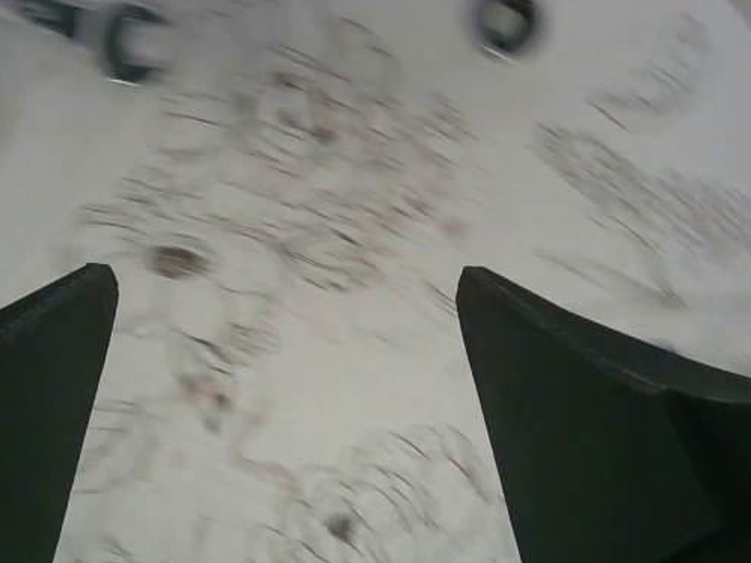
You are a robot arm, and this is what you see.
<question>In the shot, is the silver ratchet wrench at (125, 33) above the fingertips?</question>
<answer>yes</answer>
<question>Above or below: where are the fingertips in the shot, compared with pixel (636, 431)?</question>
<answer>above</answer>
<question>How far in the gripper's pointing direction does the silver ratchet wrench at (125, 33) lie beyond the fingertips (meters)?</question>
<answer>0.135</answer>
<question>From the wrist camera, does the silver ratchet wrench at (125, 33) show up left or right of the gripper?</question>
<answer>left</answer>
